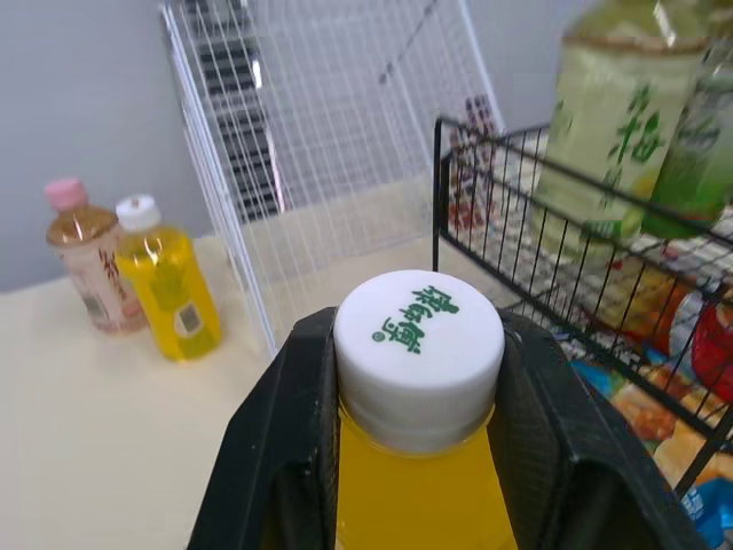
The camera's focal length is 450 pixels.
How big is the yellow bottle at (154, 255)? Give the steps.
Physical span ≈ 15.6 cm
Opposite edges: (127, 200), (204, 353)
Span in the image = √((204 − 127)² + (353 − 200)²) = 171 px
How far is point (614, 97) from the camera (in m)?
0.23
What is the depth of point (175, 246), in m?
0.37
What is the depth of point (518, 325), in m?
0.08
